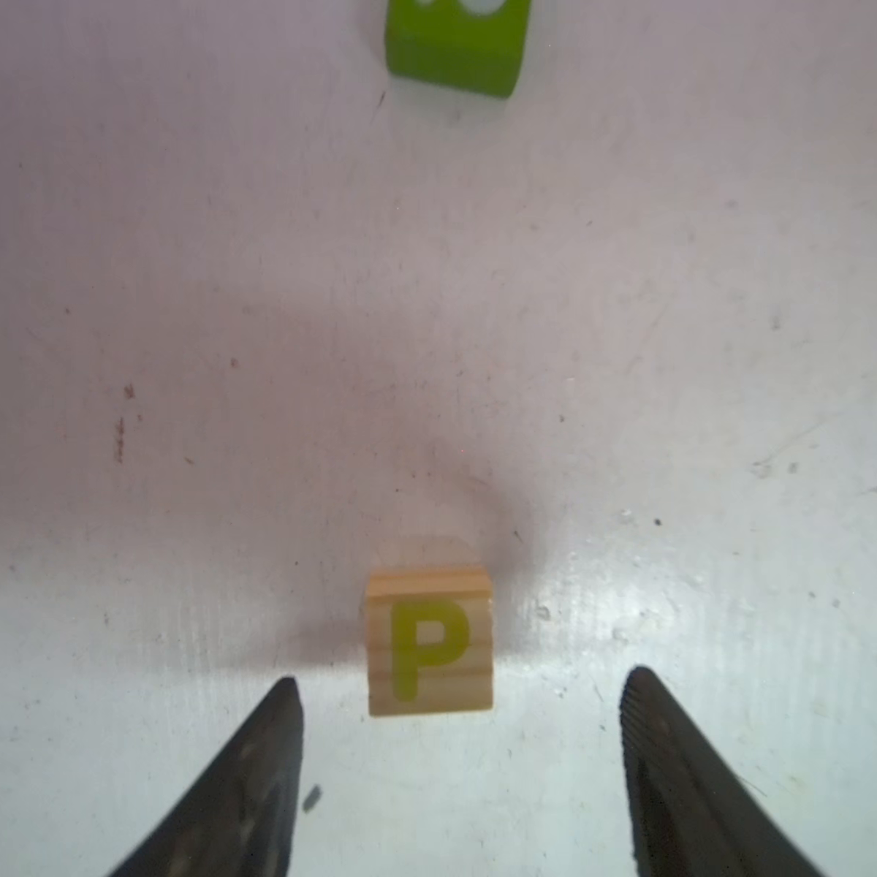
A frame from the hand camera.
Input: How wide does the block near x=427, y=610 measure in inches?
Output: ~1.2 inches
Input: How far into the scene is the green painted cube near x=457, y=47, counting from the camera in inches?
Output: ~4.0 inches
Input: Depth estimate for the block near x=427, y=610, please. I need it in inches.
Output: ~4.5 inches
